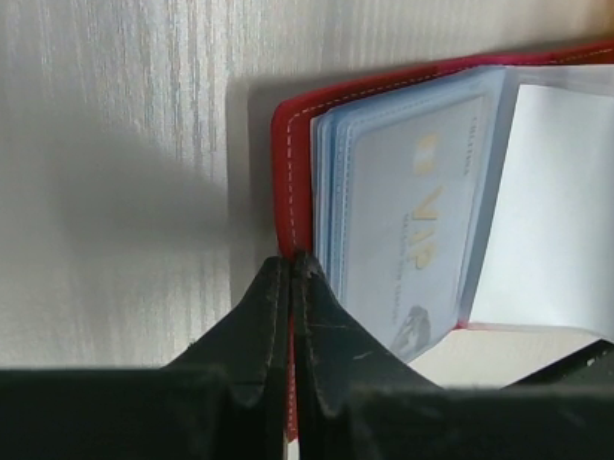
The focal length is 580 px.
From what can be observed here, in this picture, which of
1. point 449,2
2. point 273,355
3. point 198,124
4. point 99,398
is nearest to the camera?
point 99,398

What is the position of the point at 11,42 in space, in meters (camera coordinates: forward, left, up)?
(0.101, 0.053, 0.034)

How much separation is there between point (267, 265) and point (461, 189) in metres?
0.066

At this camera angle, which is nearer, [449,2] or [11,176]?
[11,176]

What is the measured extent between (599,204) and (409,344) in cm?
7.4

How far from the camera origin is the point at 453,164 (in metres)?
0.161

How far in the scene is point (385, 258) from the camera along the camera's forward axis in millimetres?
158

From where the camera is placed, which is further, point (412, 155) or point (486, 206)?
point (486, 206)

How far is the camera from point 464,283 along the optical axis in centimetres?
19.0

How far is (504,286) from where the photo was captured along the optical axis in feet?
0.640

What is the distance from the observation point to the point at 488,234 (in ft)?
0.607

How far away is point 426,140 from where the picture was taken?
0.149 m

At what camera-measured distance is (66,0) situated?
0.102m

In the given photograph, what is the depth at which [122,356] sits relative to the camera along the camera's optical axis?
0.147 meters

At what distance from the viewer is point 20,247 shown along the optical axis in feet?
0.391

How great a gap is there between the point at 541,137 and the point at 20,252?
0.143 meters

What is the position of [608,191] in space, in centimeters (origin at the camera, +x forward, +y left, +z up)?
(18.0, -9.3, 1.2)

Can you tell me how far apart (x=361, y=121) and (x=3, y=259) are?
0.082 metres

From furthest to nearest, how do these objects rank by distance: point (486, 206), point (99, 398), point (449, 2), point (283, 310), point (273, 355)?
point (486, 206), point (449, 2), point (283, 310), point (273, 355), point (99, 398)

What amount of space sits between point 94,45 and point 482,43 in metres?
0.110

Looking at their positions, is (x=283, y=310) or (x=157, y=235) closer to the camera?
(x=283, y=310)

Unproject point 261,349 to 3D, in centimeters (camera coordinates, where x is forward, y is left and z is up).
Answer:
(8.7, 0.7, -1.8)

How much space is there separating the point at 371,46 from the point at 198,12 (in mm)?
48
